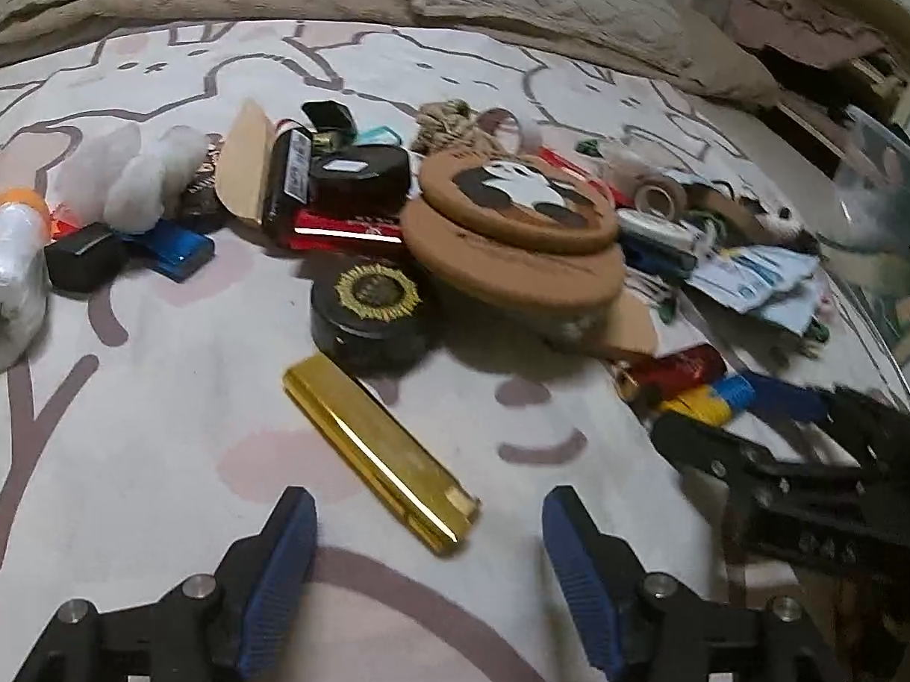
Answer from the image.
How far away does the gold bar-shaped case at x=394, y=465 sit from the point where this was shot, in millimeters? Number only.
136
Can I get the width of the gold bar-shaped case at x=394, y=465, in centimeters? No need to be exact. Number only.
2
